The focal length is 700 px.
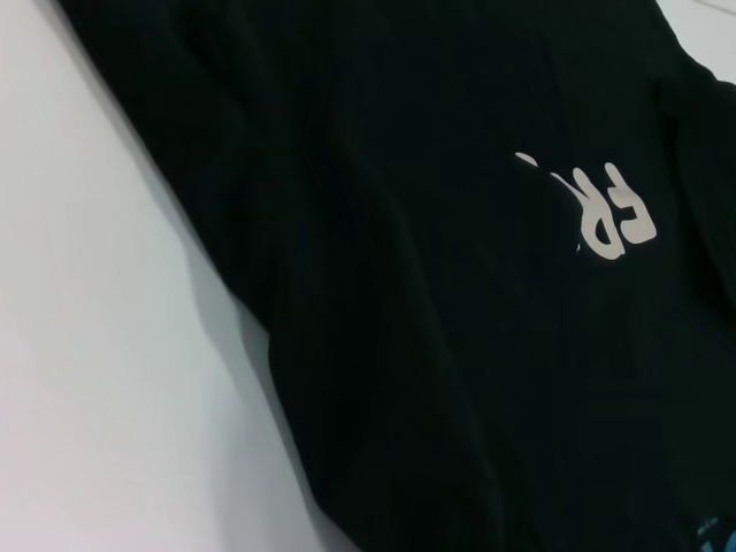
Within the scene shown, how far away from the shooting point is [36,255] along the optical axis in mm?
185

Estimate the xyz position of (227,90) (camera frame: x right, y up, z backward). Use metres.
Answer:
(-0.044, 0.063, -0.233)

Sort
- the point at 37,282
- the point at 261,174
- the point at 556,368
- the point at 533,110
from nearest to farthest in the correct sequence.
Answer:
the point at 37,282, the point at 261,174, the point at 556,368, the point at 533,110

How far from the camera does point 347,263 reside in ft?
0.707

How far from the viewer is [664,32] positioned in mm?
509

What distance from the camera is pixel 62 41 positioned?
21.8 cm

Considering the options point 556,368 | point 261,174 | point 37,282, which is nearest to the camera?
point 37,282

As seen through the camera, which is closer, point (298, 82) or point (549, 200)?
point (298, 82)

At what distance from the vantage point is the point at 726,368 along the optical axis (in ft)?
1.188

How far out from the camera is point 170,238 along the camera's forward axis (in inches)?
8.28

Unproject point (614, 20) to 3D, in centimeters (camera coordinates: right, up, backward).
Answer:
(16.8, 17.2, -46.7)

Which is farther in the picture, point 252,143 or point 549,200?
point 549,200

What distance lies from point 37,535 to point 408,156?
187mm

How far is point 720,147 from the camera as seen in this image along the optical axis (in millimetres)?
456

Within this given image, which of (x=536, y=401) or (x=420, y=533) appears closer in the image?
(x=420, y=533)

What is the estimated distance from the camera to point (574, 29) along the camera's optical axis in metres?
0.425

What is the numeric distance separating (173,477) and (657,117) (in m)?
0.380

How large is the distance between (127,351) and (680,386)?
25.6 centimetres

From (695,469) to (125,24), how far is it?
0.942 feet

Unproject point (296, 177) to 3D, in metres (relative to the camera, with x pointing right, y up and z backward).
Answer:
(-0.021, 0.034, -0.228)

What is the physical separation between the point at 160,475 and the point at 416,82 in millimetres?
201

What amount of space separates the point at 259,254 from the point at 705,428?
0.769 ft

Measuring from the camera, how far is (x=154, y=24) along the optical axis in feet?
0.751
